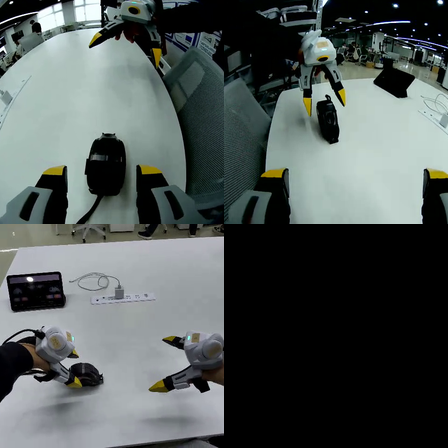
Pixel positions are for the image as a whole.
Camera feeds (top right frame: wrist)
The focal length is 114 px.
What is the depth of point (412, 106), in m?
0.477
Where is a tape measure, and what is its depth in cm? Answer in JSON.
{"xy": [327, 119], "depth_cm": 26.5}
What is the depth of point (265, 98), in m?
1.200
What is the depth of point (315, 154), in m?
0.250
